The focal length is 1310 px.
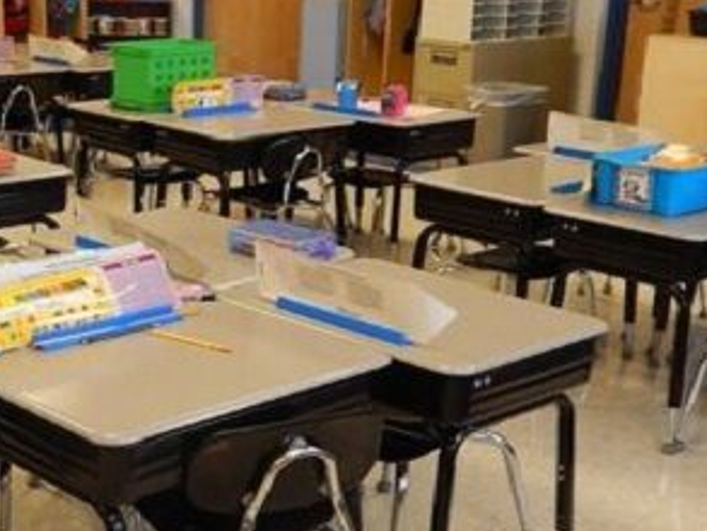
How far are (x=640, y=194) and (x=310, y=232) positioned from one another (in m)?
1.21

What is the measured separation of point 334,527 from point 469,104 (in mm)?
5656

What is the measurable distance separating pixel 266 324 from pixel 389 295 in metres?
0.28

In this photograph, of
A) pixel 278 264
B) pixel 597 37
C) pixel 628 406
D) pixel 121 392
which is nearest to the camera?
pixel 121 392

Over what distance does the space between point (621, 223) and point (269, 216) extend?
7.57 feet

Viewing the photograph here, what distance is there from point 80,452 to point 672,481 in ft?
7.24

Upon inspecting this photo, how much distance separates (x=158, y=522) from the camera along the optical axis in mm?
2579

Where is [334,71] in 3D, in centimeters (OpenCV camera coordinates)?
(-15, -138, 944)

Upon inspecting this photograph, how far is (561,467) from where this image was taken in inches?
128

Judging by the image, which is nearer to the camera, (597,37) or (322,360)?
(322,360)

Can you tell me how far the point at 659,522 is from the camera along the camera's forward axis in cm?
373

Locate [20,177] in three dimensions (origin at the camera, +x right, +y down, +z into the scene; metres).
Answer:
(-1.13, -0.30, 4.34)

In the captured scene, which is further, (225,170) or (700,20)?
(700,20)

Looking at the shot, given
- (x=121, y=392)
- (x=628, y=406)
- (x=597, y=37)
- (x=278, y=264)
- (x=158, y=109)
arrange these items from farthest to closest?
(x=597, y=37) → (x=158, y=109) → (x=628, y=406) → (x=278, y=264) → (x=121, y=392)

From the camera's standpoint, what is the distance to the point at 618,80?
872 cm

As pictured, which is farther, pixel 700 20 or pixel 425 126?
pixel 700 20

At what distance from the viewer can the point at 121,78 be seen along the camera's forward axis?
19.2ft

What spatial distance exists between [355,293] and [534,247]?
1591 mm

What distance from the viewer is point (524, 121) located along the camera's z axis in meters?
8.38

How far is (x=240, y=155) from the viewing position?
17.4 feet

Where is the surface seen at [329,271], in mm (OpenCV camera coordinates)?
(-59, 14, 2977)

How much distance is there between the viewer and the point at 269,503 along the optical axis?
8.23ft

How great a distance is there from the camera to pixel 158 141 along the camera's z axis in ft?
18.3
